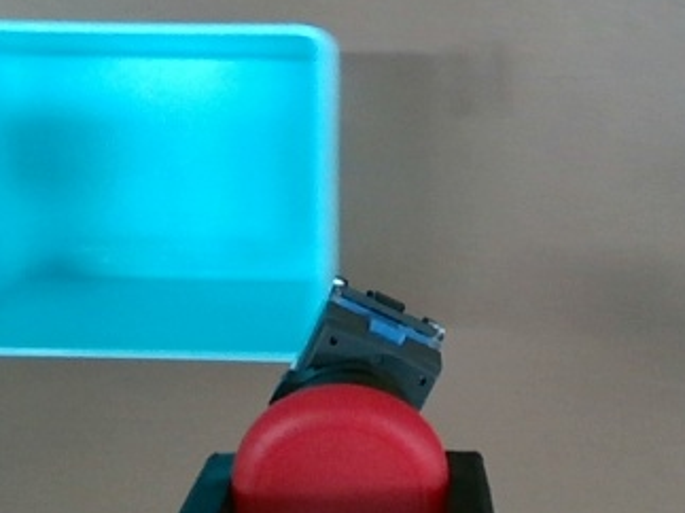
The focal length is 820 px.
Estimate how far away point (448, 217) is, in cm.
33.0
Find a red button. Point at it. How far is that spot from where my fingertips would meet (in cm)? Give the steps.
Where the fingertips would meet: pixel (345, 500), depth ≈ 16.4 cm
Red button: pixel (340, 467), depth ≈ 14.0 cm
Ahead = object depth - fingertip depth = 14.0 - 16.4 = -2.4 cm
Right of the fingertips ≈ 0.1 cm
Down from the fingertips ≈ -1.5 cm
Straight-line distance = sqrt(ahead^2 + right^2 + down^2) = sqrt((-2.4)^2 + 0.1^2 + (-1.5)^2) = 2.8 cm
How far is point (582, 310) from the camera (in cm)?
33.6
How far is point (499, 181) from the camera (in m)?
0.33
